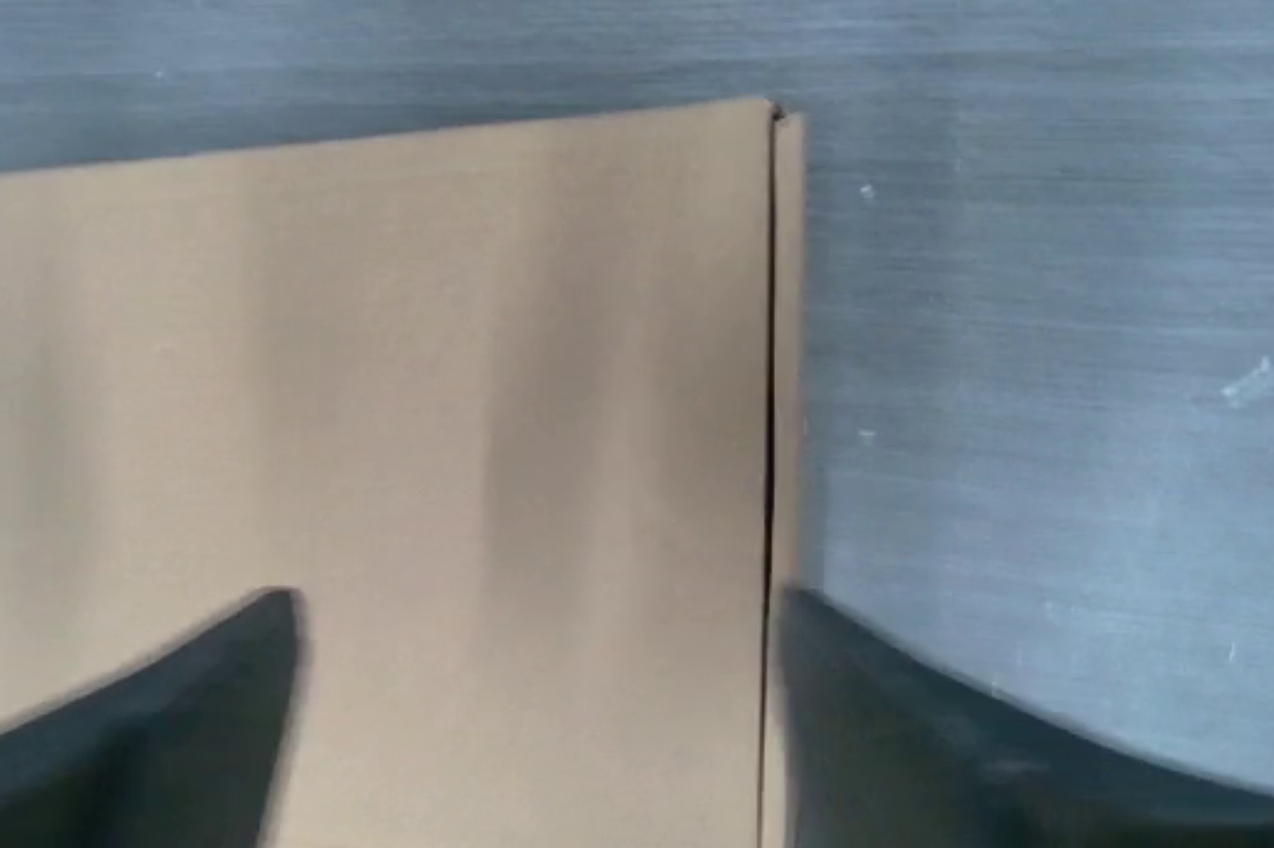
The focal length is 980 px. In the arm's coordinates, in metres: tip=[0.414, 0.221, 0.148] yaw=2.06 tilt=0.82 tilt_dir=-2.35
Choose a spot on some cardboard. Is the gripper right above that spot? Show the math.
Cardboard: at (461, 386)
Where the gripper would land: (632, 534)
Error right in the image ≈ -0.039 m
Error up in the image ≈ 0.032 m
Image right, in the arm's axes = (cos(yaw), sin(yaw)) = (cos(2.06), sin(2.06)) = (-0.470, 0.883)
Image up, in the arm's axes = (-sin(yaw), cos(yaw)) = (-0.883, -0.470)
Move = error right * image right + error up * image up = -0.039 * (-0.470, 0.883) + 0.032 * (-0.883, -0.470) = (-0.010, -0.049) m
Target = tip + move = (0.414, 0.221) + (-0.010, -0.049) = (0.404, 0.172) m
Distance to move = sqrt((-0.010)^2 + (-0.049)^2) = 0.050 m
Lined up (within 0.02 m)? 0.050 >= 0.02, so no
